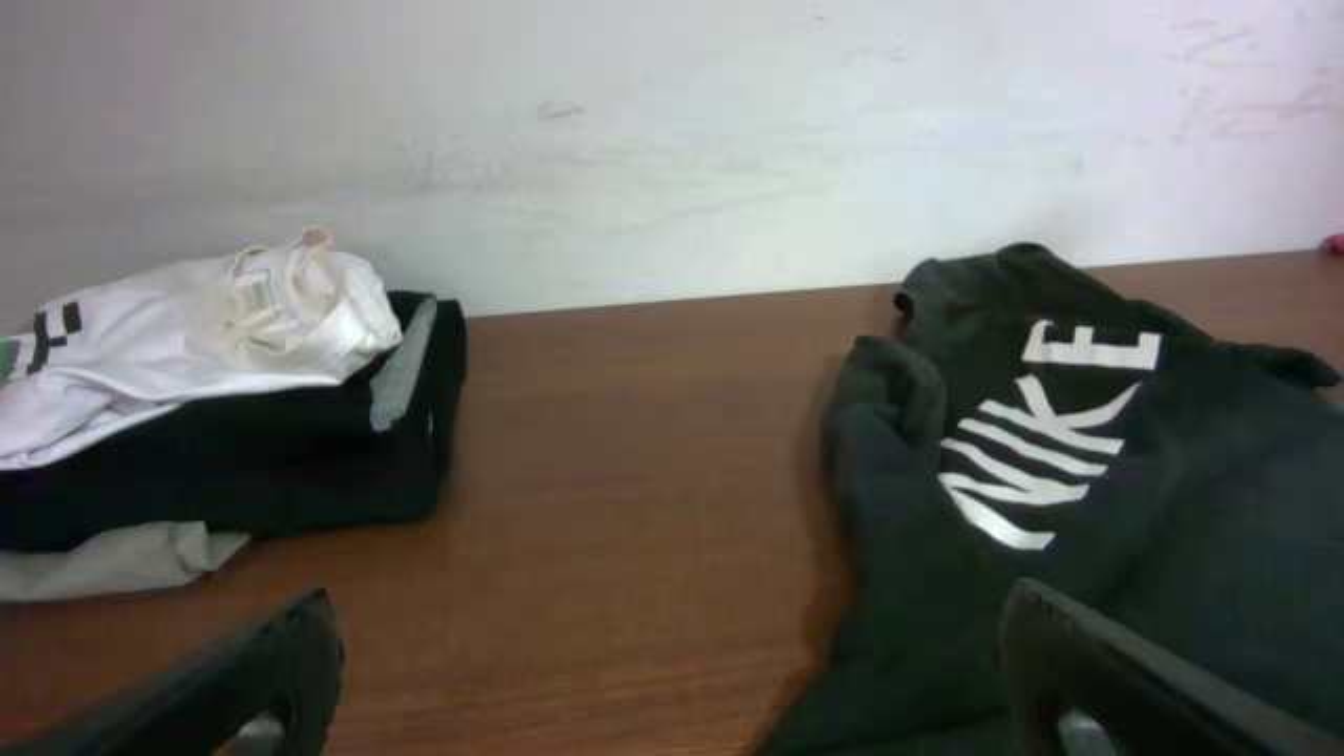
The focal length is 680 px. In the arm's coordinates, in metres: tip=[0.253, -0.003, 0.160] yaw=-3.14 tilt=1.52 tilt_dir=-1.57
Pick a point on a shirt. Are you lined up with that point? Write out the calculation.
Shirt: pixel (1177, 505)
Spot straight below the gripper: below the image
Error right in the image ≈ 0.255 m
Error up in the image ≈ 0.211 m
Image right, in the arm's axes = (cos(yaw), sin(yaw)) = (cos(-3.14), sin(-3.14)) = (-1.000, -0.002)
Image up, in the arm's axes = (-sin(yaw), cos(yaw)) = (0.002, -1.000)
Move = error right · image right + error up · image up = 0.255 · (-1.000, -0.002) + 0.211 · (0.002, -1.000) = (-0.255, -0.212) m
Goal = tip + move = (0.253, -0.003) + (-0.255, -0.212) = (-0.002, -0.215) m
Length of the move = √((-0.255)² + (-0.212)²) = 0.332 m
Lined up (within 0.02 m)? 0.332 ≥ 0.02, so no
